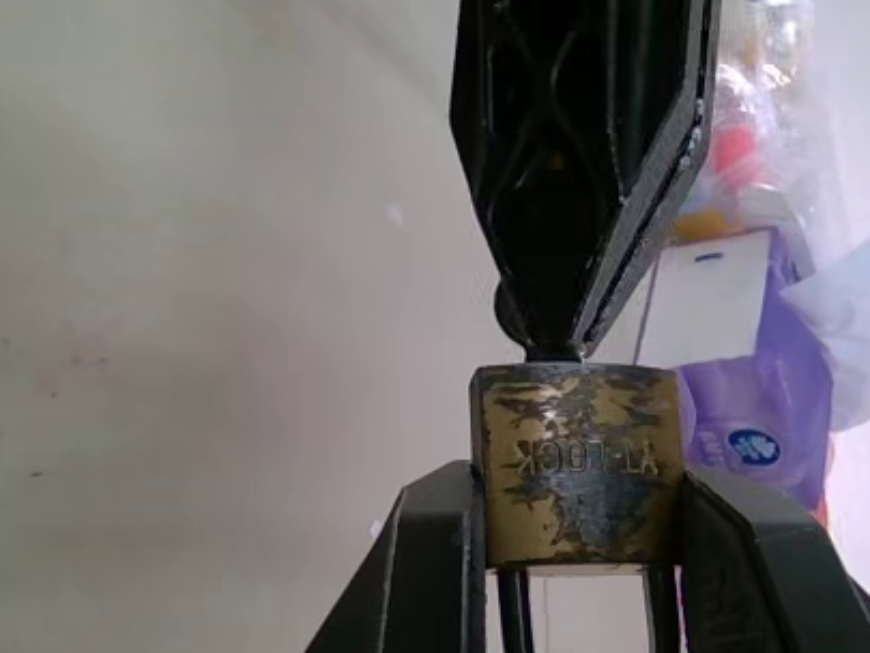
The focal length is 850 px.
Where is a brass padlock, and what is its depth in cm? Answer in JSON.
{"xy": [576, 441], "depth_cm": 9.7}
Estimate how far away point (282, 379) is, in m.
0.204
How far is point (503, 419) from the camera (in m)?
0.098
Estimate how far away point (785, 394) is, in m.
0.343
